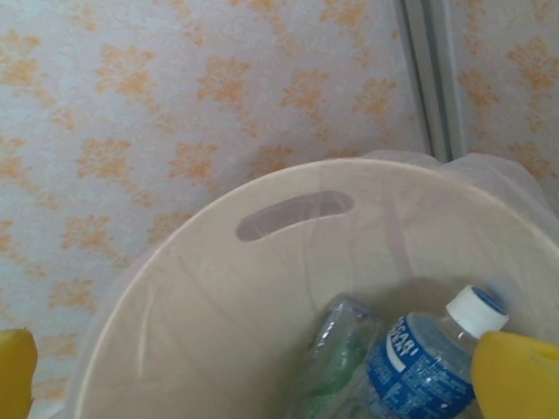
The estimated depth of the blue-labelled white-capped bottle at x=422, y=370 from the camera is 10.8in.
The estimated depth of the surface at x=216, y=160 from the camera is 18.7in.
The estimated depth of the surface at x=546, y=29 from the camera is 13.2in.
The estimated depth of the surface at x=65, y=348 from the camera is 22.0in.
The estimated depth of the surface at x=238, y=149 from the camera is 18.8in.
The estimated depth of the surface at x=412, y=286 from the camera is 14.2in.
